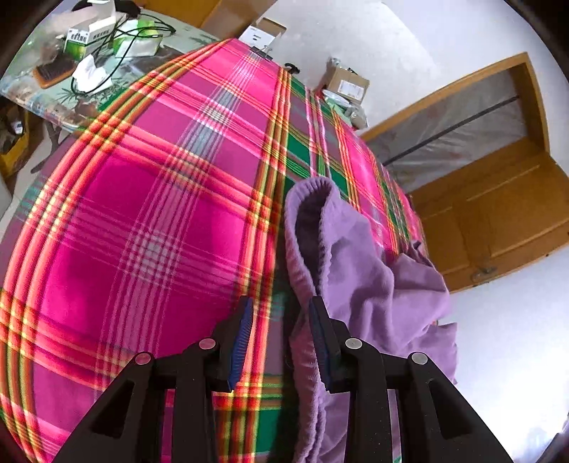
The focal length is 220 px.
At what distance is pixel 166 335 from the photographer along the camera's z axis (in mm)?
100

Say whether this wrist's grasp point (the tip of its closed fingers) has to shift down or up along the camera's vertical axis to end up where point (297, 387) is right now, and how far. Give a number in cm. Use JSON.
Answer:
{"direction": "down", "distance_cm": 6.7}

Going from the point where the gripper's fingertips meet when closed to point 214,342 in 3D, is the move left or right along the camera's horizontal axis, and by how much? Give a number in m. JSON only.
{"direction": "left", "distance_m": 0.027}

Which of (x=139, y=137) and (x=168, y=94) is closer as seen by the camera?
(x=139, y=137)

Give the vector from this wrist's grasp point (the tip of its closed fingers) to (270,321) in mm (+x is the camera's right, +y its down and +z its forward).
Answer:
(-9, 19, 17)

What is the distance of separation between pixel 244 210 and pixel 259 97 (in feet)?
0.577

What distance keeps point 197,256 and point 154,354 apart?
0.065 metres

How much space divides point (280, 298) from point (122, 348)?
0.372 feet

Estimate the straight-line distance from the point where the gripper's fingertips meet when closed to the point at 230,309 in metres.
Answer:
0.033

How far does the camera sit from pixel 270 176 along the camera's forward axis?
195 millimetres

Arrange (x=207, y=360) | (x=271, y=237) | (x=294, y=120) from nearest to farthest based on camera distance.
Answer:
1. (x=207, y=360)
2. (x=271, y=237)
3. (x=294, y=120)

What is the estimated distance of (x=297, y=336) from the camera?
0.146 meters

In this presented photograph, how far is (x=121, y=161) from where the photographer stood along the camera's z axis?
0.349 ft

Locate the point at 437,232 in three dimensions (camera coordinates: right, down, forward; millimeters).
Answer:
(1130, -90, 1317)

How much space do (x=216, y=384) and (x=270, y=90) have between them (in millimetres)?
333

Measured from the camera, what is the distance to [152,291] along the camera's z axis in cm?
10.3

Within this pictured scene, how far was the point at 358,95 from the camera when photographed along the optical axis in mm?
883

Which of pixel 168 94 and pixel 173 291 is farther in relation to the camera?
pixel 168 94

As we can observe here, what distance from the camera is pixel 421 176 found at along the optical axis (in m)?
1.603

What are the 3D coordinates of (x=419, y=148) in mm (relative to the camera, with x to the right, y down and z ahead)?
(1097, -780, 1398)

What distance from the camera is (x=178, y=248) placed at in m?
0.121

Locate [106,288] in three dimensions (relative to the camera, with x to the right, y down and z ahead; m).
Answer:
(-0.092, 0.023, 0.086)

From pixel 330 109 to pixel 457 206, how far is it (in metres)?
1.491

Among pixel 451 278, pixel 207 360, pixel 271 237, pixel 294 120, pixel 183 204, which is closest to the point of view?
pixel 207 360

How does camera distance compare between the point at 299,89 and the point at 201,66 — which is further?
the point at 299,89

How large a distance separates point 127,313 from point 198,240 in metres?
0.063

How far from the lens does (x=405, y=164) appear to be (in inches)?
61.46
